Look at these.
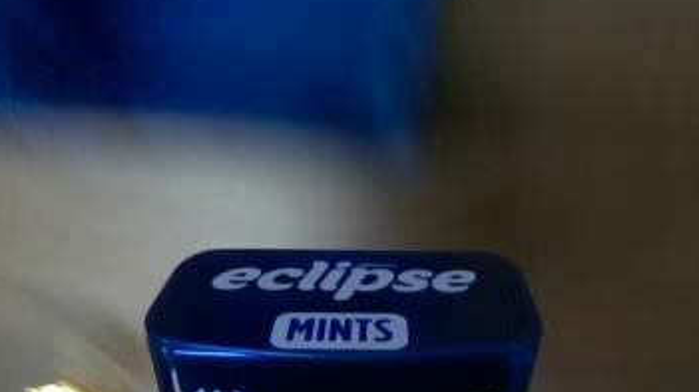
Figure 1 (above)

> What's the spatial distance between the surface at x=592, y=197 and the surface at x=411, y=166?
About 1.6 inches
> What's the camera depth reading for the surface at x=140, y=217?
About 6.1 inches
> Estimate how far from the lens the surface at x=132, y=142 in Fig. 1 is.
About 5.9 inches
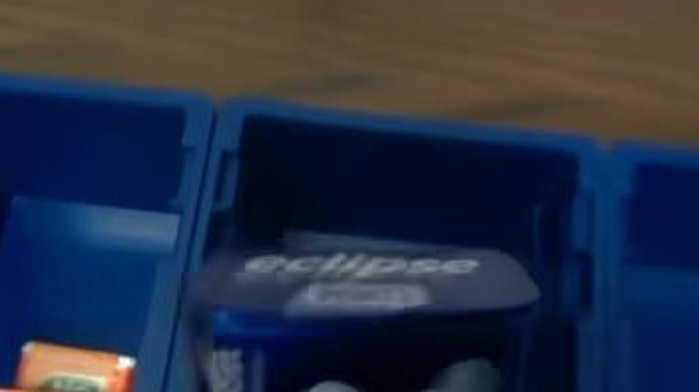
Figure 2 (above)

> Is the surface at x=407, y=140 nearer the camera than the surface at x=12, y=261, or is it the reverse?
The surface at x=407, y=140
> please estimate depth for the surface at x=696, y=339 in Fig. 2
About 9.0 inches
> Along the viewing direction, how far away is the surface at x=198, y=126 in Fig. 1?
About 5.5 inches
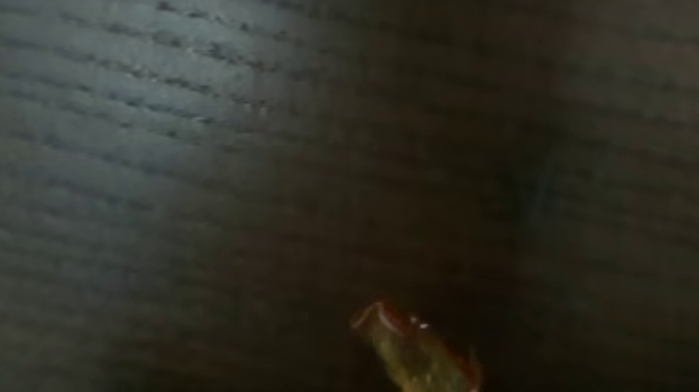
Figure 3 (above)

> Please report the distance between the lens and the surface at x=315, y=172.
About 3.4 inches
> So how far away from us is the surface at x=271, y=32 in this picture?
About 3.3 inches
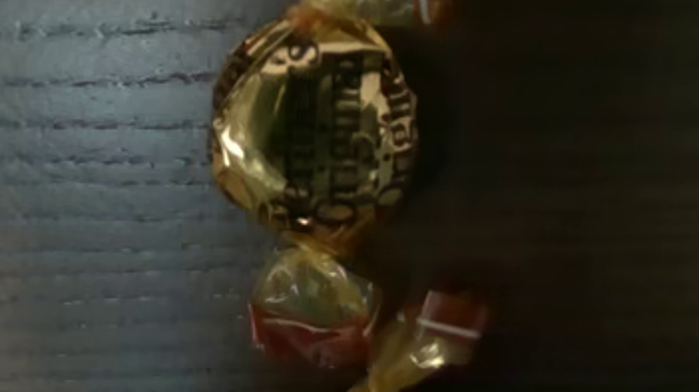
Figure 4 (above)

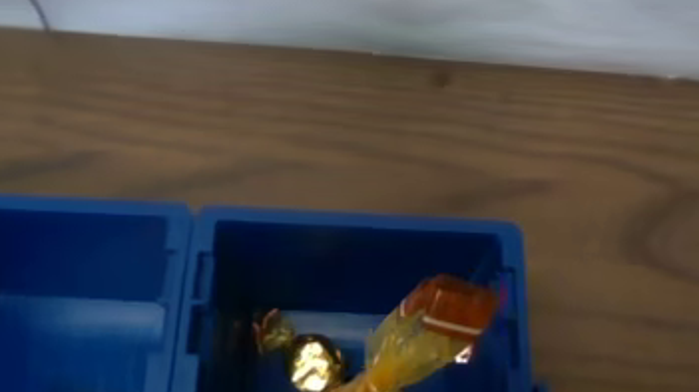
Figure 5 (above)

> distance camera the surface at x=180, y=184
About 11.5 inches
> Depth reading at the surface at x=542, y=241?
About 11.7 inches
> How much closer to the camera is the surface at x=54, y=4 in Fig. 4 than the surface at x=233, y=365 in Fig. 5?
6.2 inches
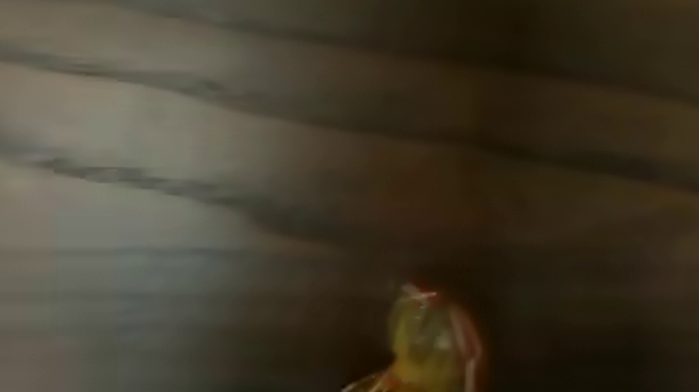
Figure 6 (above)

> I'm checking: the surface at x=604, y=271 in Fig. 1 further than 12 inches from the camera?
No
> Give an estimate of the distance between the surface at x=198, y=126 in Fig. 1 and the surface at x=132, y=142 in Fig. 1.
About 0.8 inches
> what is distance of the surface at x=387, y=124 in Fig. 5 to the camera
About 12.3 inches
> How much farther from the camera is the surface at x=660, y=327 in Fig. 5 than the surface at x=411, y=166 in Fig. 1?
5.4 inches
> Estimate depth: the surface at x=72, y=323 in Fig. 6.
About 5.6 inches
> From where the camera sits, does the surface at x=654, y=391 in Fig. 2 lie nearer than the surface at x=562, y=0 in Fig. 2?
Yes
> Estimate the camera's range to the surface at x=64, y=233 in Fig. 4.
About 3.5 inches
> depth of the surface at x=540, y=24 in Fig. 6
About 5.4 inches
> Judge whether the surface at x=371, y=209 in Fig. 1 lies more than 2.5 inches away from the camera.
Yes
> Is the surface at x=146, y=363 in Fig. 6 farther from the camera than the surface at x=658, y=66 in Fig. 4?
Yes
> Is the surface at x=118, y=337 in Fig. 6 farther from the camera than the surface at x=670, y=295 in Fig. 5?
No
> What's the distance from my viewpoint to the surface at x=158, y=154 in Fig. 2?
About 8.0 inches
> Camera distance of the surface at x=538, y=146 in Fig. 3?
About 3.3 inches
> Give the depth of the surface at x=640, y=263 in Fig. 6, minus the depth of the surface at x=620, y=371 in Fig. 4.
2.1 inches
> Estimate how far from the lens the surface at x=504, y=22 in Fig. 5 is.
About 11.9 inches
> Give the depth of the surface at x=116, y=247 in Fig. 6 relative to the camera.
About 5.6 inches
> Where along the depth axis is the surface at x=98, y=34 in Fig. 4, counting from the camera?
About 3.3 inches
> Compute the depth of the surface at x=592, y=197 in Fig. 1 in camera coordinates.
About 5.7 inches
